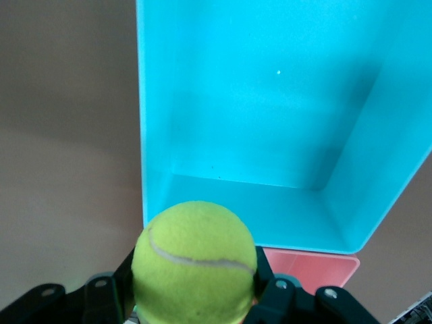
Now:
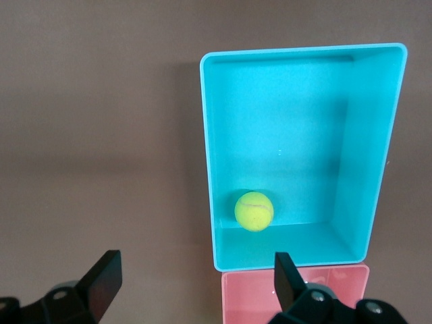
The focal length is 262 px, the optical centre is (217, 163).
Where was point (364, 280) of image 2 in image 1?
[349, 274]
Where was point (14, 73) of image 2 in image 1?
out of view
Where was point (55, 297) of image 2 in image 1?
on the gripper
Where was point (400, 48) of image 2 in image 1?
out of view
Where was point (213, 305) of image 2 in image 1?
hidden
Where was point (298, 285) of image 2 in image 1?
on the gripper
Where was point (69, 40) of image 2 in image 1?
out of view
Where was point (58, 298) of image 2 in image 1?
on the gripper
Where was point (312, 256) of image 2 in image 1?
[287, 235]
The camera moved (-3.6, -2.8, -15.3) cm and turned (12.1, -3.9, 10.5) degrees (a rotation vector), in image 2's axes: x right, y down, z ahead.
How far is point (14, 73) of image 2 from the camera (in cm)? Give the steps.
Match in image 1: out of view, so can't triangulate
Depth by eye ≈ 38.6 cm
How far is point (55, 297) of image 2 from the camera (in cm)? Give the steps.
Match in image 1: it moves with the camera, so can't triangulate
Depth by eye ≈ 10.3 cm
